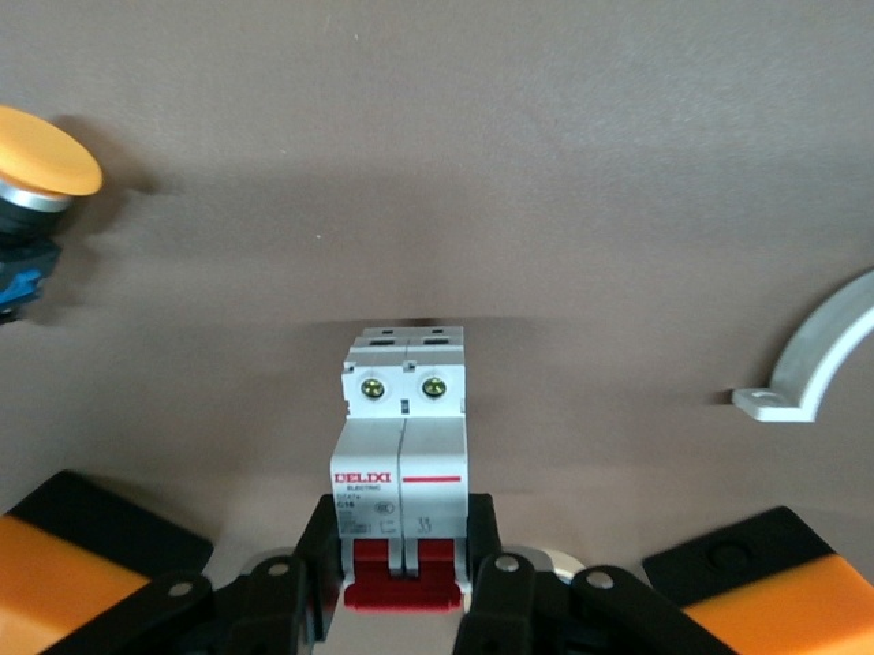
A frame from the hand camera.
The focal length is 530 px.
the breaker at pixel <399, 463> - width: 3.5 centimeters
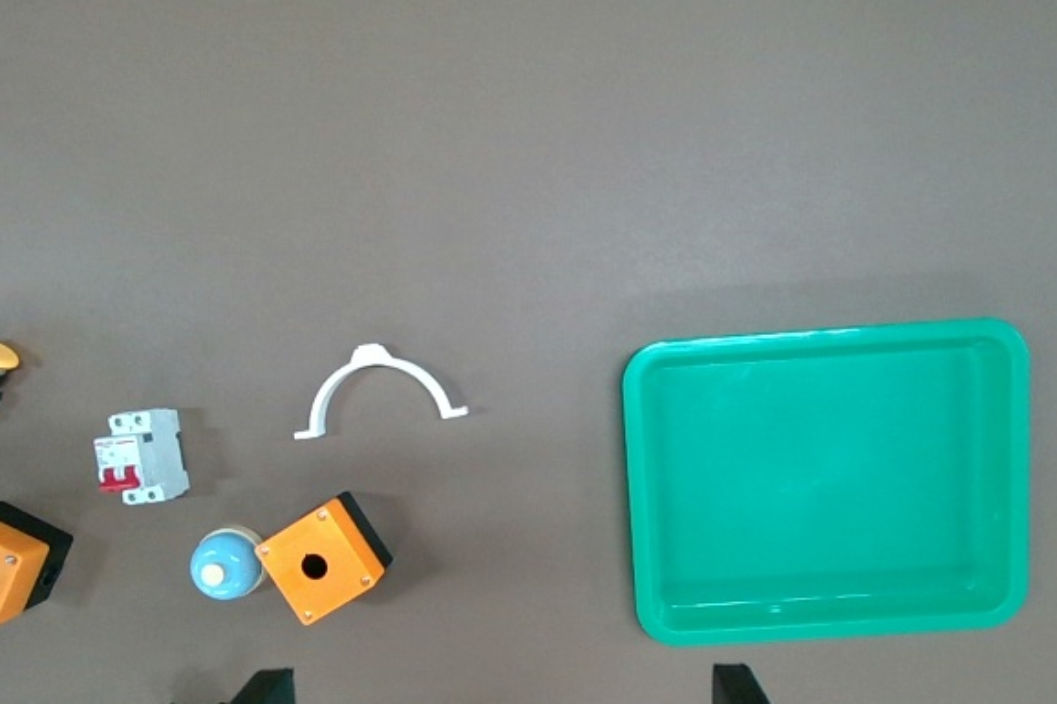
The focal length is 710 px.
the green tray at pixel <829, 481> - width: 33.0 centimeters
